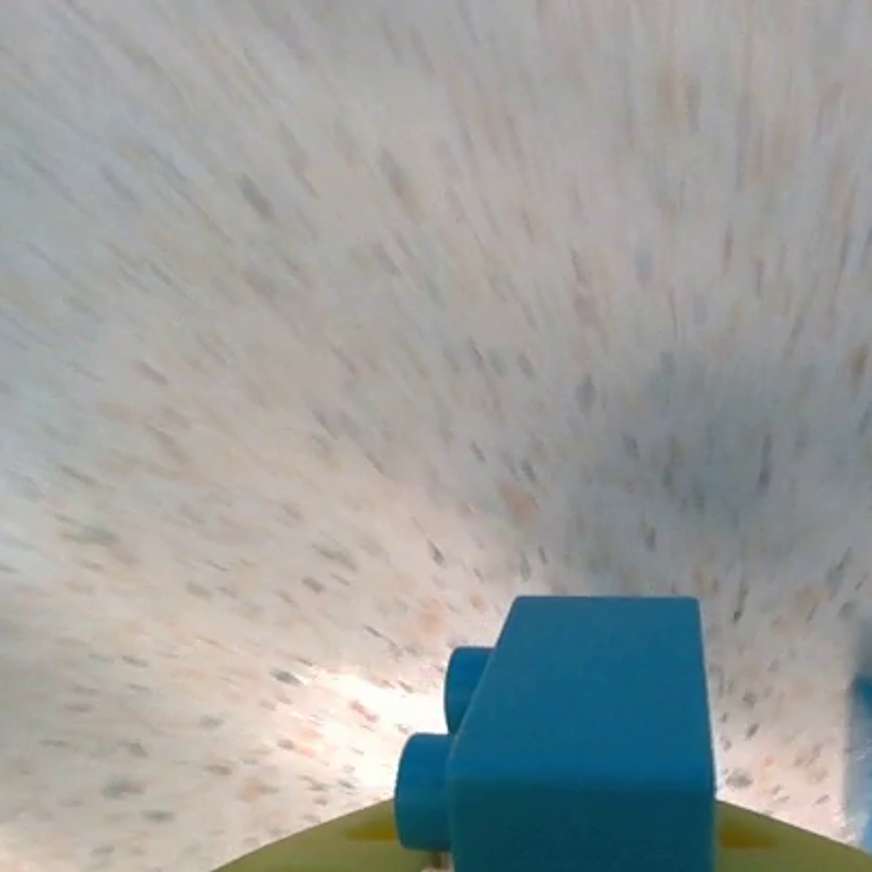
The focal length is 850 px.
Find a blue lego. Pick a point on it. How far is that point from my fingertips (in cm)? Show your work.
Where the fingertips would meet: at (569, 838), depth ≈ 9.3 cm
Blue lego: at (565, 786), depth ≈ 6.3 cm
Ahead = object depth - fingertip depth = 6.3 - 9.3 = -3.0 cm
Right of the fingertips ≈ -0.1 cm
Down from the fingertips ≈ -1.5 cm
Straight-line distance = √(ahead² + right² + down²) = √((-3.0)² + (-0.1)² + (-1.5)²) = 3.4 cm
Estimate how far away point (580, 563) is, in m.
0.16
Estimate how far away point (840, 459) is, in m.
0.15
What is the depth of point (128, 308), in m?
0.17
